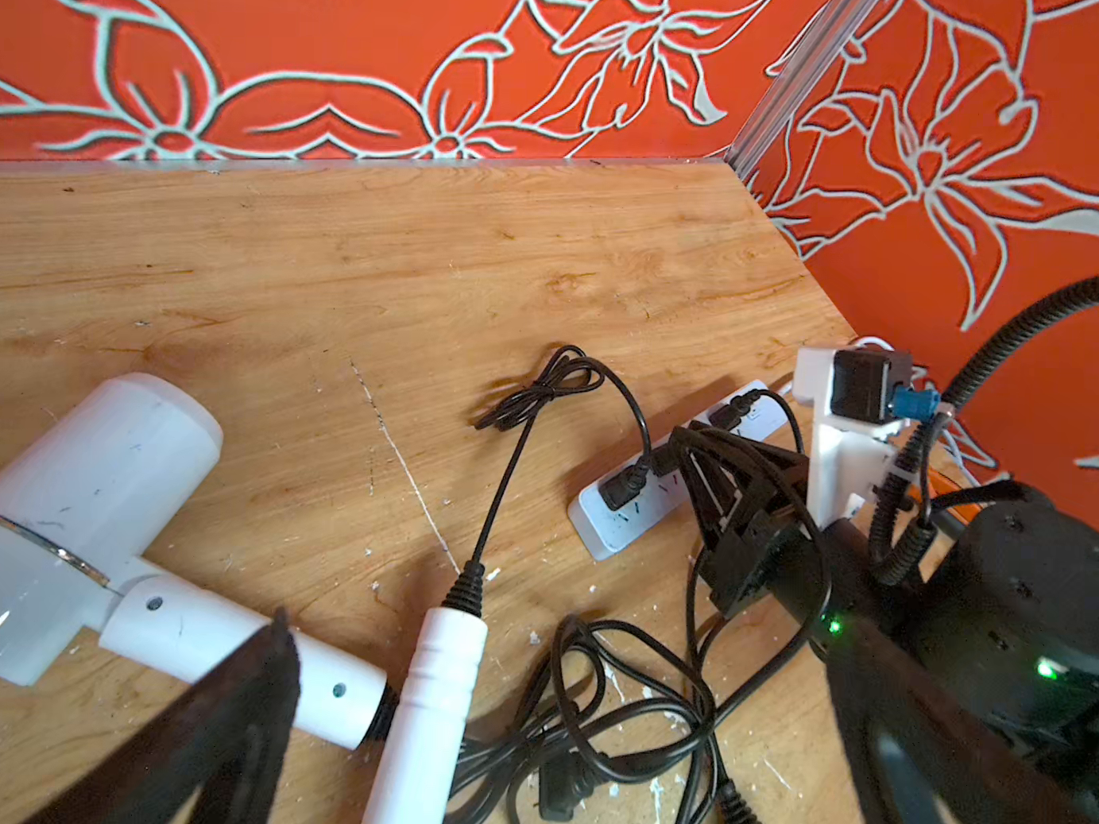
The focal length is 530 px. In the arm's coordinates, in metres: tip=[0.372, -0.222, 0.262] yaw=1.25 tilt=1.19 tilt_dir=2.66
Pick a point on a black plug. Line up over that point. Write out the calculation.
Black plug: pixel (569, 780)
Where the gripper would land: (399, 748)
Gap right in the image ≈ 0.092 m
Gap up in the image ≈ -0.008 m
Image right, in the arm's axes = (cos(yaw), sin(yaw)) = (cos(1.25), sin(1.25)) = (0.315, 0.949)
Image up, in the arm's axes = (-sin(yaw), cos(yaw)) = (-0.949, 0.315)
Move = gap right * image right + gap up * image up = 0.092 * (0.315, 0.949) + (-0.008) * (-0.949, 0.315) = (0.037, 0.085) m
Goal = tip + move = (0.372, -0.222) + (0.037, 0.085) = (0.409, -0.137) m
Length of the move = sqrt(0.037^2 + 0.085^2) = 0.093 m
Already lined up (within 0.02 m)? 0.093 >= 0.02, so no
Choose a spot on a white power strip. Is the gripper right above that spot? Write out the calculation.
White power strip: pixel (606, 528)
Where the gripper would land: (399, 748)
Gap right in the image ≈ 0.117 m
Gap up in the image ≈ 0.118 m
Image right, in the arm's axes = (cos(yaw), sin(yaw)) = (cos(1.25), sin(1.25)) = (0.315, 0.949)
Image up, in the arm's axes = (-sin(yaw), cos(yaw)) = (-0.949, 0.315)
Move = gap right * image right + gap up * image up = 0.117 * (0.315, 0.949) + 0.118 * (-0.949, 0.315) = (-0.075, 0.148) m
Goal = tip + move = (0.372, -0.222) + (-0.075, 0.148) = (0.297, -0.074) m
Length of the move = sqrt((-0.075)^2 + 0.148^2) = 0.166 m
Lined up (within 0.02 m)? 0.166 >= 0.02, so no
